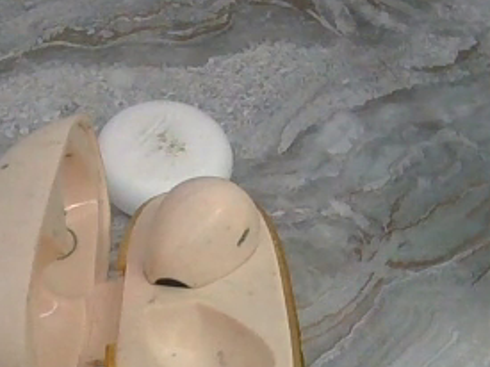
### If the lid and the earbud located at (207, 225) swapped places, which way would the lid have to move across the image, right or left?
Right

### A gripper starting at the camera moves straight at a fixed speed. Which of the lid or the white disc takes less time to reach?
The lid

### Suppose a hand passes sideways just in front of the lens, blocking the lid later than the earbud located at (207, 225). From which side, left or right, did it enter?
Right

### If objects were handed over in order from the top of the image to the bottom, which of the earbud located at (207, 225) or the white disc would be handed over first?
The white disc

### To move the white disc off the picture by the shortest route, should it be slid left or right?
Left

